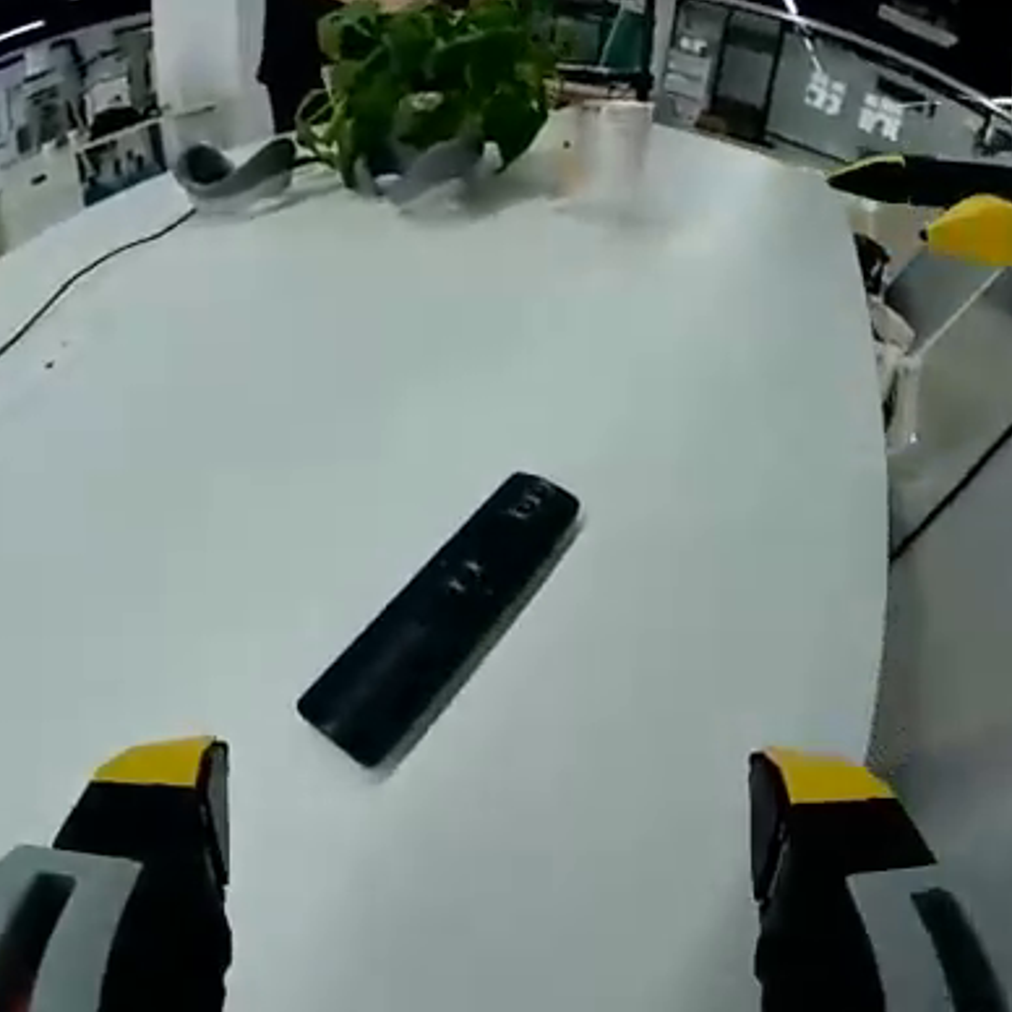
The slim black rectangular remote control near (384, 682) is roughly 3.7 cm across.
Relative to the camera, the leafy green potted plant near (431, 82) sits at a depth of 51.2 cm.
